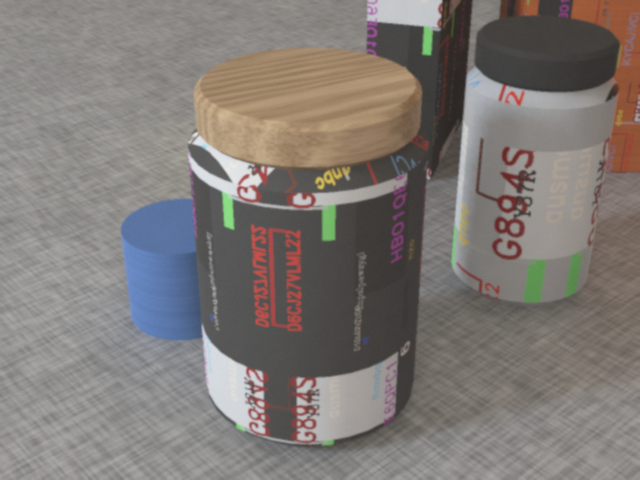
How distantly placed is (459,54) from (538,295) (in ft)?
0.638

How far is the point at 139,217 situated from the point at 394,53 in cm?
17.3

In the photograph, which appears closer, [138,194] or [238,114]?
[238,114]

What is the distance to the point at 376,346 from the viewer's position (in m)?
0.300

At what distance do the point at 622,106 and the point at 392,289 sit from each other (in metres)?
0.260

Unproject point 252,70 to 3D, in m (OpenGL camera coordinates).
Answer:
(-0.022, 0.055, -0.298)

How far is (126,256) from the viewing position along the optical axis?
0.370 m

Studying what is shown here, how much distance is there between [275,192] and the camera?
266mm

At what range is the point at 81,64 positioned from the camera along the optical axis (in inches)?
26.68

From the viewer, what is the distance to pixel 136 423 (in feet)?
1.088

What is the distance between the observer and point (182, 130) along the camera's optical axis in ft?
1.865

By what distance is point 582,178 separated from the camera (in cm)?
36.4

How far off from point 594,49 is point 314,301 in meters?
0.152

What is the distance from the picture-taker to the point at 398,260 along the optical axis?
291 mm

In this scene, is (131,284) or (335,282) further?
(131,284)

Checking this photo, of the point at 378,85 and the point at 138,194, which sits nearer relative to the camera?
the point at 378,85

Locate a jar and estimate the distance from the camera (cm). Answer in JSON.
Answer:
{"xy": [533, 157], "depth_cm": 35.7}

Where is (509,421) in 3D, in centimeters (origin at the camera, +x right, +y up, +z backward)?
(6.9, -6.6, -33.2)
